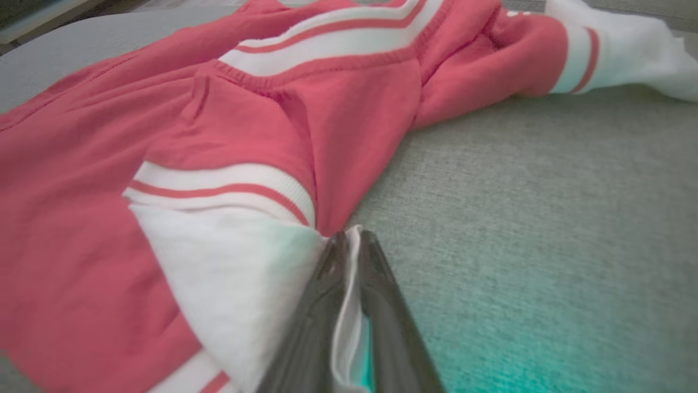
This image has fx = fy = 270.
Q1. Tell me if the spot at pixel (627, 313) is beyond 15 cm from the camera.
A1. No.

Q2. I'd like the distance from the camera to the spot at pixel (599, 279).
A2. 8.1 cm.

Q3. Depth check: which is nearer the camera, the spot at pixel (587, 270) or the spot at pixel (546, 124)?
A3. The spot at pixel (587, 270).

Q4. What's the distance to the spot at pixel (540, 144) from the camera position?
A4. 11.0 cm.

